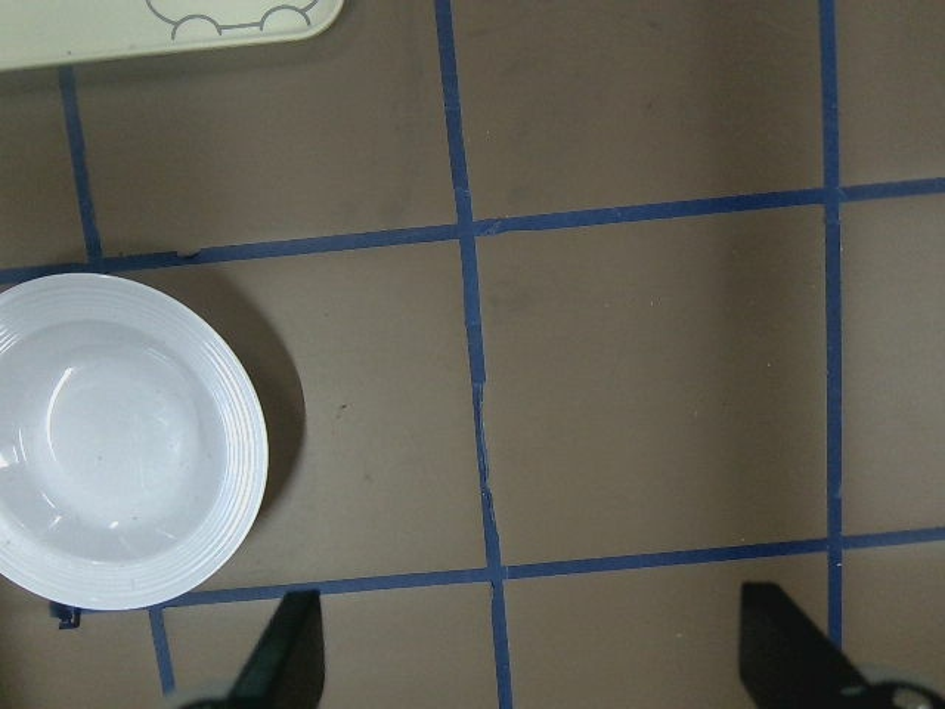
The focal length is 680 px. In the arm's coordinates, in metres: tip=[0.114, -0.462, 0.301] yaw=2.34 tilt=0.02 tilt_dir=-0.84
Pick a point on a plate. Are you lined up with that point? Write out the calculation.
Plate: at (136, 451)
Going straight down, the gripper lands at: (503, 398)
Error right in the image ≈ -0.251 m
Error up in the image ≈ -0.030 m
Image right, in the arm's axes = (cos(yaw), sin(yaw)) = (cos(2.34), sin(2.34)) = (-0.696, 0.718)
Image up, in the arm's axes = (-sin(yaw), cos(yaw)) = (-0.718, -0.696)
Move = error right × image right + error up × image up = -0.251 × (-0.696, 0.718) + (-0.030) × (-0.718, -0.696) = (0.196, -0.159) m
Target = tip + move = (0.114, -0.462) + (0.196, -0.159) = (0.310, -0.621) m
Length of the move = √(0.196² + (-0.159)²) = 0.252 m
Lined up (within 0.02 m)? 0.252 ≥ 0.02, so no
